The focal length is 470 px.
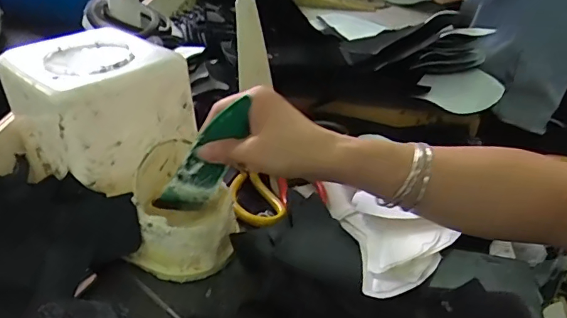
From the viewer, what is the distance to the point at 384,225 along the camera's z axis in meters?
0.476

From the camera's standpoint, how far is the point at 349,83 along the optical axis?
2.132 feet

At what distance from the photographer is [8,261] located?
386 millimetres

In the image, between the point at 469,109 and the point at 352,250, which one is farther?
the point at 469,109

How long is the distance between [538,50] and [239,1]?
64.7 centimetres

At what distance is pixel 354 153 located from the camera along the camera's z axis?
37.3 centimetres

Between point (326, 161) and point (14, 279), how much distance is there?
10.59 inches

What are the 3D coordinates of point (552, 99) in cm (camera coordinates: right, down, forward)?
(54.4, -12.0, 95.4)

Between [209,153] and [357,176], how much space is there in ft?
0.416

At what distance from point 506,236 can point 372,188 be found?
11.9 centimetres

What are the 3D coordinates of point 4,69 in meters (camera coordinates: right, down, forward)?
(-0.271, -0.087, 0.459)

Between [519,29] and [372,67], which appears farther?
[519,29]

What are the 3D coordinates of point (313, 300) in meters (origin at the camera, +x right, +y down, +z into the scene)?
(0.025, 0.121, 0.404)

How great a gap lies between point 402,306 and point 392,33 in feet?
1.367

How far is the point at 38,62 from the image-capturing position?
453 millimetres

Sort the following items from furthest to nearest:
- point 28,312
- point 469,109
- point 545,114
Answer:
point 545,114
point 469,109
point 28,312

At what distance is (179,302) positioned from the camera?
418 millimetres

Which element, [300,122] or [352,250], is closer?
[300,122]

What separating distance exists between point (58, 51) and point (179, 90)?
133 millimetres

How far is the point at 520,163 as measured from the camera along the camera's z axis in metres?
0.382

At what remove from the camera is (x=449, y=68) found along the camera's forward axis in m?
0.674

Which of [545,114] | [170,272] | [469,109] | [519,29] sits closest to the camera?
[170,272]

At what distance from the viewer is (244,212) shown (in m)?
0.499
